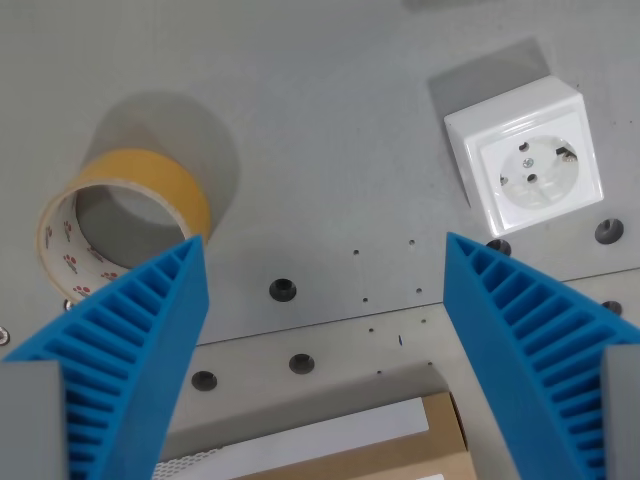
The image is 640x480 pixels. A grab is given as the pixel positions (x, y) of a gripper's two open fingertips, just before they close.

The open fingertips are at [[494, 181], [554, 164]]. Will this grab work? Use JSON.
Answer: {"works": false, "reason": "too_narrow"}

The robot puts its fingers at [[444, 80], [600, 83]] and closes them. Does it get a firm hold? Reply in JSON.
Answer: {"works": false, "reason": "slips"}

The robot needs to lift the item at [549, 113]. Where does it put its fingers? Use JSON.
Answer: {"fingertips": [[446, 180], [596, 127]]}

